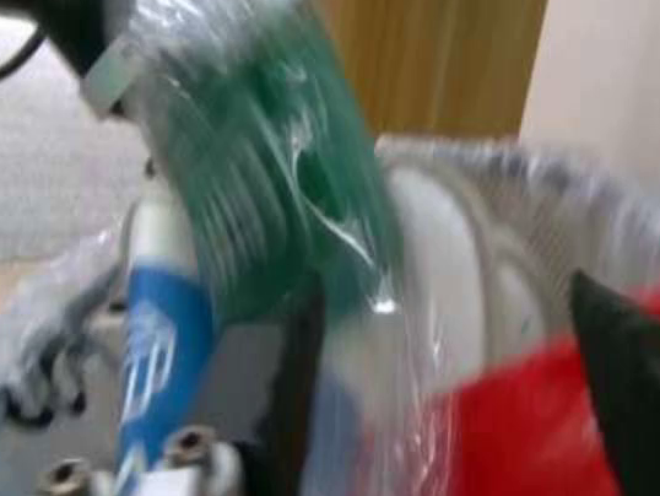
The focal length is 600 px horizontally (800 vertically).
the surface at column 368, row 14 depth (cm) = 51.0
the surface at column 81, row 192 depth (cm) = 115.2
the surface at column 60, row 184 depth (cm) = 114.9
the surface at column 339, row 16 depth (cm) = 49.6
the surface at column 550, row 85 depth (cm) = 92.1
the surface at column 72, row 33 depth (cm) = 21.5
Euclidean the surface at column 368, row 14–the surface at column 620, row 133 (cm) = 50.9
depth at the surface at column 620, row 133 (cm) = 83.8
